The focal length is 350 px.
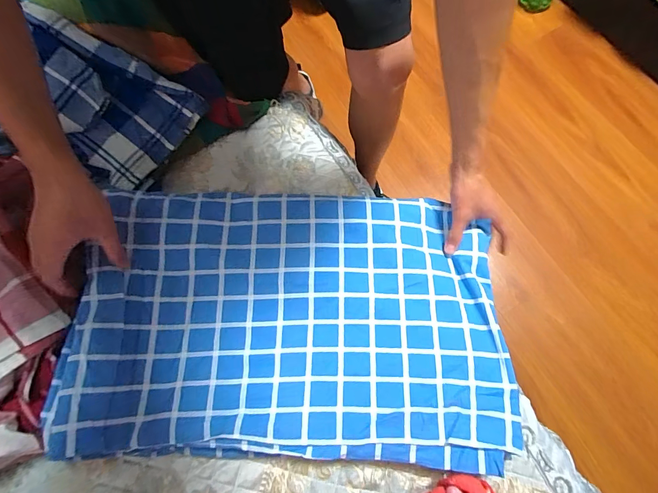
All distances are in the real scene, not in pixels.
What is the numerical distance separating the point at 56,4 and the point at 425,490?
0.820 metres

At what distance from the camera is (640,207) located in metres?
0.865

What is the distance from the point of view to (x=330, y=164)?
563 millimetres

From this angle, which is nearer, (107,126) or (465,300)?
(465,300)

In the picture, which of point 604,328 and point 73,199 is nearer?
point 73,199

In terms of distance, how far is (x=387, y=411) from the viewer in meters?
0.396

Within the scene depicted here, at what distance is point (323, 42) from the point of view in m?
1.090

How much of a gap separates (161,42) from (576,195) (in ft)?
3.283

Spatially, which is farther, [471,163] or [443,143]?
[443,143]

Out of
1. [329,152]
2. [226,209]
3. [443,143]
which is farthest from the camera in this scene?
[443,143]

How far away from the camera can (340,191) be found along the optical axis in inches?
21.41

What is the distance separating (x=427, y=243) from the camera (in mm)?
482

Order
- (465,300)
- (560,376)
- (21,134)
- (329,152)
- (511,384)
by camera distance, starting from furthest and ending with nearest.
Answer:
(560,376), (329,152), (465,300), (511,384), (21,134)

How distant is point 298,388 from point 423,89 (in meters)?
0.883

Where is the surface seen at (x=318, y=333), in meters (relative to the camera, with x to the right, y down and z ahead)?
(-0.012, 0.113, 0.445)

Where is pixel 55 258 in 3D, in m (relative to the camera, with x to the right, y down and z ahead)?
(-0.294, 0.014, 0.395)

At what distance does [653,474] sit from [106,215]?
3.581 ft

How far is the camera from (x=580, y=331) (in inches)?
30.49

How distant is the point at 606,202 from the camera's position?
2.872 ft

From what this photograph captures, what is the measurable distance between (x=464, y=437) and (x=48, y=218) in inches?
20.19

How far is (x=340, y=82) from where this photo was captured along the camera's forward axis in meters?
1.113

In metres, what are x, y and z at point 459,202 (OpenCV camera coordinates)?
(0.174, -0.057, 0.447)

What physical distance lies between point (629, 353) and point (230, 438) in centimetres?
88.5
